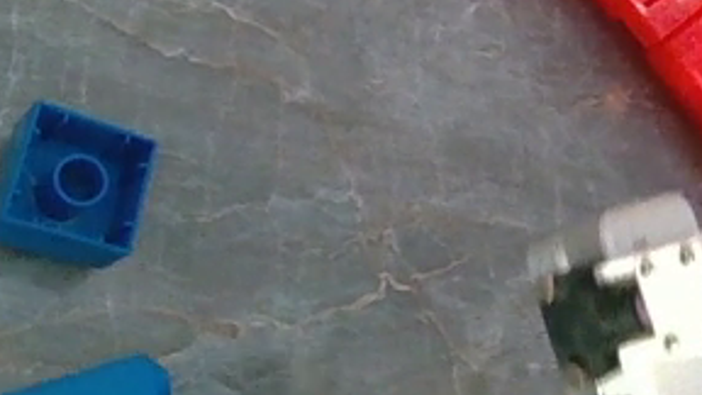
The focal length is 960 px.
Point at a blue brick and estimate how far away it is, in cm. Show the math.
Pixel: (69, 191)
Edge pixels: (4, 167), (142, 208)
Apparent span = sqrt((142 - 4)^2 + (208 - 167)^2) = 144 px
Actual span: about 3.4 cm
Distance from the camera = focal length * actual span / apparent span = 960 * 3.4 / 144 = 22.7 cm
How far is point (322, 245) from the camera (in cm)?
29.9
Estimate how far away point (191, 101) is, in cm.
28.7
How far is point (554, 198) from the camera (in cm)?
37.3
